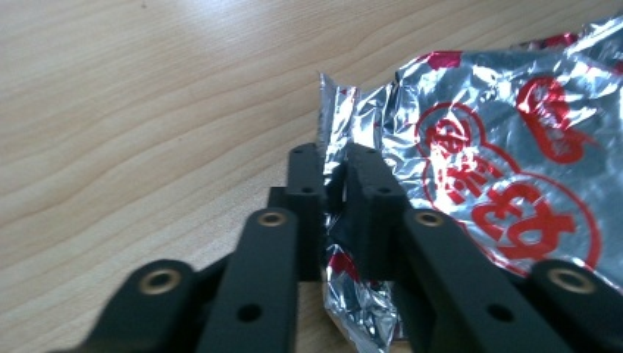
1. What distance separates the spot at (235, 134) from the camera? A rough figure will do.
5 inches
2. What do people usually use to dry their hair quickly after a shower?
A hair dryer
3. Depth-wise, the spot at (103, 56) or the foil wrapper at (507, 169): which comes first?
the foil wrapper at (507, 169)
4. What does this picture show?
It shows a black gripper at the edge of a crinkled silver packet with red markings, on a light wood-grain surface.
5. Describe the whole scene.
A shiny silver wrapper with red printing lies on a surface with a light wood grain. Two black gripper fingers with brass-coloured round fittings reach in from the bottom, with their tips at the wrapper's left edge.
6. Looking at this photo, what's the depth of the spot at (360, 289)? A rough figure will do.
3 inches
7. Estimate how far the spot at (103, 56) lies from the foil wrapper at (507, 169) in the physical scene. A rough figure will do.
7 inches
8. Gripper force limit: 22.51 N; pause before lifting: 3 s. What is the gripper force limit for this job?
22.51 N
